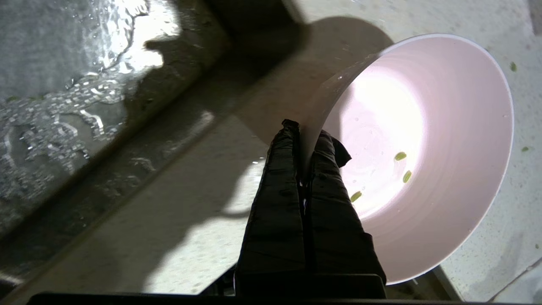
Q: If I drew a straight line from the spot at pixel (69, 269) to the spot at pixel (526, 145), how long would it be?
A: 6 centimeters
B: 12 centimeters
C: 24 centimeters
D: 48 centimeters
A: D
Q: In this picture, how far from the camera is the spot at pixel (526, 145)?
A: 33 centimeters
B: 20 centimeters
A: A
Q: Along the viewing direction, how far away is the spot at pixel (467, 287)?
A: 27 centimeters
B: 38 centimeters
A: B
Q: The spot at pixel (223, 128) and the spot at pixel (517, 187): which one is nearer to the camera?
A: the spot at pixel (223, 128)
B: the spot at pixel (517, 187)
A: A
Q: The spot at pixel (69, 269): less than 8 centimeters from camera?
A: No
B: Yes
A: A
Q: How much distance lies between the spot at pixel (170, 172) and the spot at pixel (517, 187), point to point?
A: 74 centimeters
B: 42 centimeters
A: B
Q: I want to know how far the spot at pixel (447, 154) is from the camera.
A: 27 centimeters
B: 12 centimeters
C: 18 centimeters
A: C
